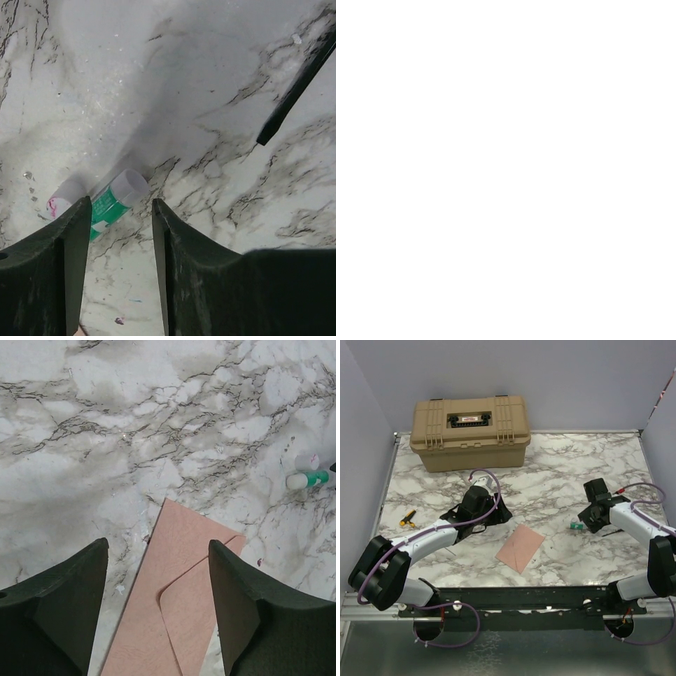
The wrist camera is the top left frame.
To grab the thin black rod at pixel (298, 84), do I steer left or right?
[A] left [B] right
[B]
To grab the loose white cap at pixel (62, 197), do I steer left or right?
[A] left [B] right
[A]
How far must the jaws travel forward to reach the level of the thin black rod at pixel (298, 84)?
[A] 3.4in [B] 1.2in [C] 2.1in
[B]
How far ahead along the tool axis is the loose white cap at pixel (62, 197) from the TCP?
0.5in.
